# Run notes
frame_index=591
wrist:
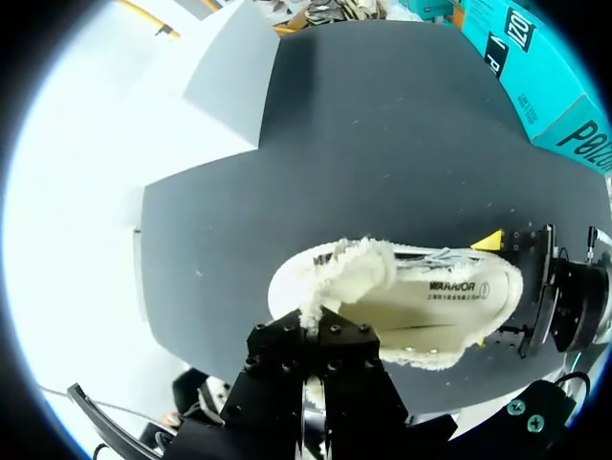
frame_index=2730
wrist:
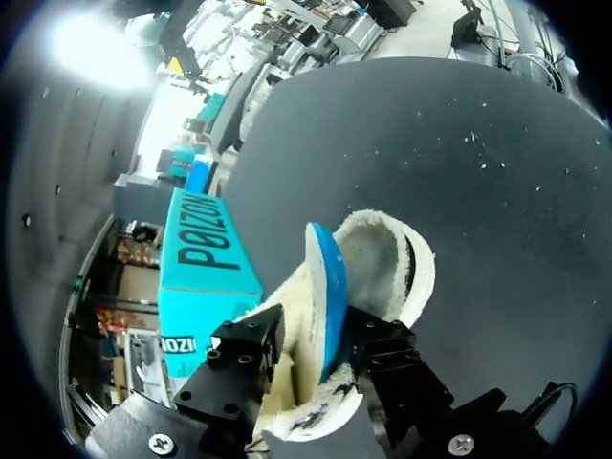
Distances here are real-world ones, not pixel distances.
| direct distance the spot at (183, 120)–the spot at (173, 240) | 5310 millimeters |
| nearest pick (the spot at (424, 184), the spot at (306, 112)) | the spot at (424, 184) |
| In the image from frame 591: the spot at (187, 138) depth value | 192 millimeters |
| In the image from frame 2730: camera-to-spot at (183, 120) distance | 3653 millimeters |
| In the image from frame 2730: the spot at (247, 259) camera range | 345 millimeters |
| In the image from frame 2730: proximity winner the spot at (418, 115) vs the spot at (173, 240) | the spot at (418, 115) |
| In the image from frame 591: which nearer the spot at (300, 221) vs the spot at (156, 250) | the spot at (300, 221) |
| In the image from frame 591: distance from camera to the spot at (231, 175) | 275 millimeters |
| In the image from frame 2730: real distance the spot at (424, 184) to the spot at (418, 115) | 73 millimeters |
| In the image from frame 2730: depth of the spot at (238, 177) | 487 millimeters |
